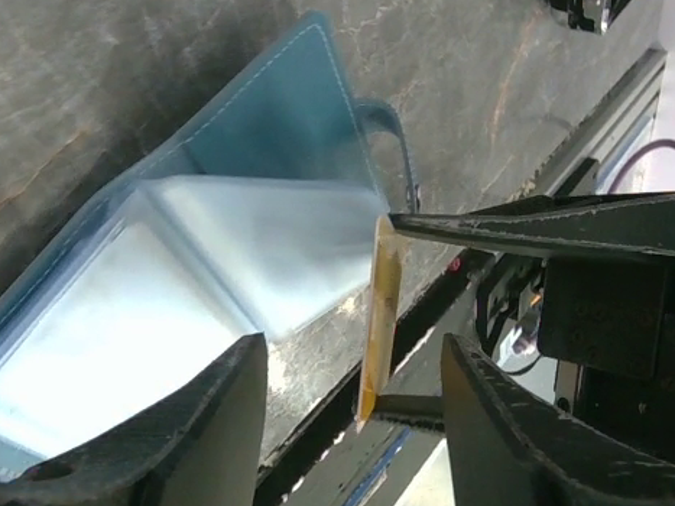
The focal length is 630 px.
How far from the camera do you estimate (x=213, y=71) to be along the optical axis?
191 mm

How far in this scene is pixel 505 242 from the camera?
0.604 feet

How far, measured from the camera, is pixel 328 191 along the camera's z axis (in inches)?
8.69

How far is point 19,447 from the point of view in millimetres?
168

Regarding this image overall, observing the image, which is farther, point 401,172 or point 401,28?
point 401,172

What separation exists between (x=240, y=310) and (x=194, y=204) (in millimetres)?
49

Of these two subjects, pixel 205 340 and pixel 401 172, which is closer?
pixel 205 340

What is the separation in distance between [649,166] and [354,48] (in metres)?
0.605

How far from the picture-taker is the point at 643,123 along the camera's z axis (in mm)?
655

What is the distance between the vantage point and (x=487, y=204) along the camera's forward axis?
1.277ft

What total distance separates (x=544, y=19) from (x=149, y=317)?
0.983 feet

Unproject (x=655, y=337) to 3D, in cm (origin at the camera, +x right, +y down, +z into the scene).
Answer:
(10.0, 2.7, 19.2)

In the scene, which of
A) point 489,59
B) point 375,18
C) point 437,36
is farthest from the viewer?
point 489,59

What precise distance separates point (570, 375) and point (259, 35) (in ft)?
0.515

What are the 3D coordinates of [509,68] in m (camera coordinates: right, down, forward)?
(0.098, -0.105, 0.354)

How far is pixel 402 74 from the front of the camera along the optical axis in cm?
27.1

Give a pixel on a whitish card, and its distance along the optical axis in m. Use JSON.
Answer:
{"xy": [100, 337], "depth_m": 0.175}

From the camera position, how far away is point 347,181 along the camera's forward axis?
9.13 inches
